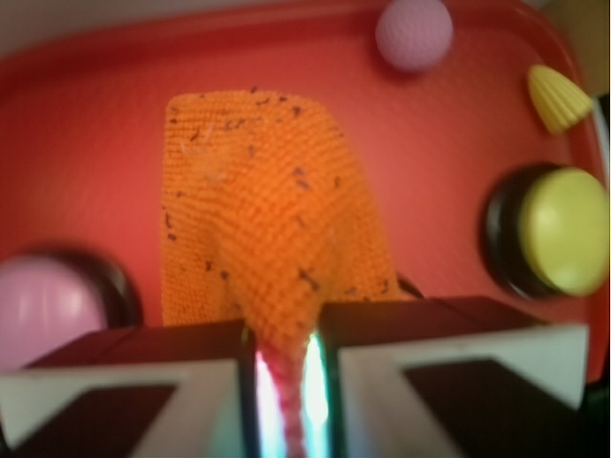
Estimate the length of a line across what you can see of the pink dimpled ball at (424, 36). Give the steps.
True size ≈ 4.0 cm
Opposite edges: (375, 36), (452, 36)
Apparent size = 452 − 375 = 77 px
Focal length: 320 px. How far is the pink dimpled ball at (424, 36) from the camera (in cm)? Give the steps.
Depth = focal length × true size / apparent size = 320 × 4.0 / 77 = 16.6 cm
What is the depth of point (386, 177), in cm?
18.5
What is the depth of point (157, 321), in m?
0.17
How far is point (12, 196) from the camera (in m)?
0.17
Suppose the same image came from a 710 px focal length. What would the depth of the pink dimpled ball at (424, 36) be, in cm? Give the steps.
Depth = focal length × true size / apparent size = 710 × 4.0 / 77 = 36.9 cm
